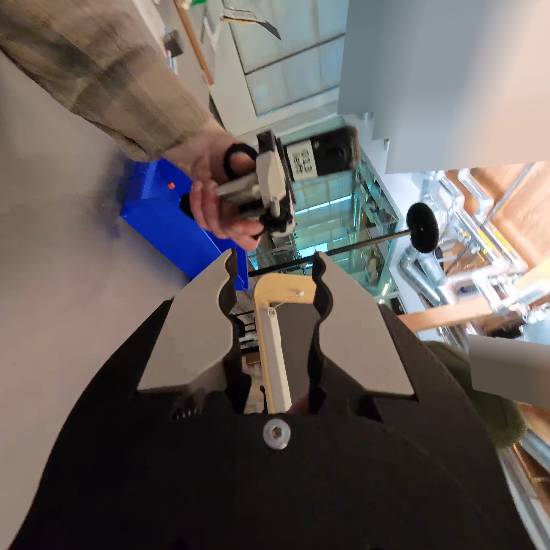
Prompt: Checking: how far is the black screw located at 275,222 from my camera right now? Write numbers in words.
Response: Seventeen centimetres

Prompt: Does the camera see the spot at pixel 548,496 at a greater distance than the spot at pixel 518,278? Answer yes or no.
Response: Yes

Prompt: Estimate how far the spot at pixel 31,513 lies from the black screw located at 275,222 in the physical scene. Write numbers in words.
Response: Sixteen centimetres

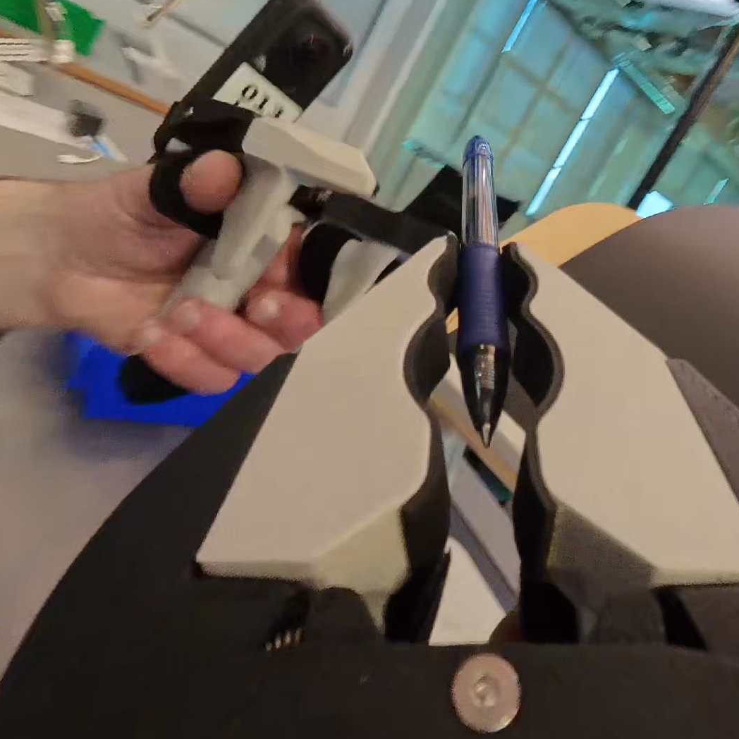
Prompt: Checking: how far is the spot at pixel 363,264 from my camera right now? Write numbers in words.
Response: Twenty-six centimetres

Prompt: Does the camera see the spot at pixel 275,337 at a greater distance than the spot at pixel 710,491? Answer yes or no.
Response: Yes

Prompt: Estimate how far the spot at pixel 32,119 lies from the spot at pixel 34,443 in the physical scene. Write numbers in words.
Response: Ninety-nine centimetres

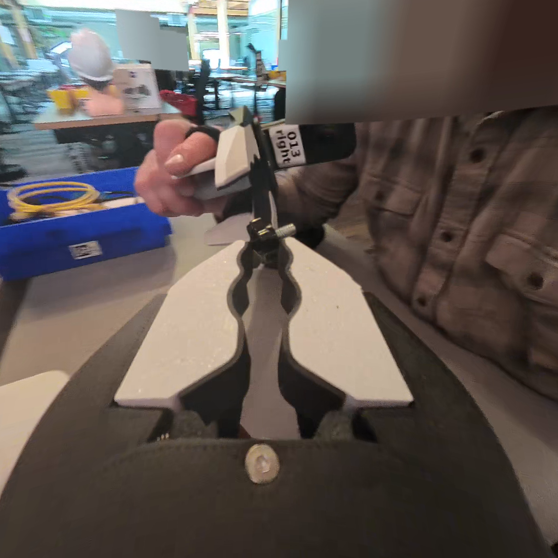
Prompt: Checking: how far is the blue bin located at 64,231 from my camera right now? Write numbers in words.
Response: Forty-four centimetres

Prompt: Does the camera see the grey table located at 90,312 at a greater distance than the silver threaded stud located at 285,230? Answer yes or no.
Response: Yes

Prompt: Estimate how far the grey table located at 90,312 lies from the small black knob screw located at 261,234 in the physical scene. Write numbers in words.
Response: Forty centimetres

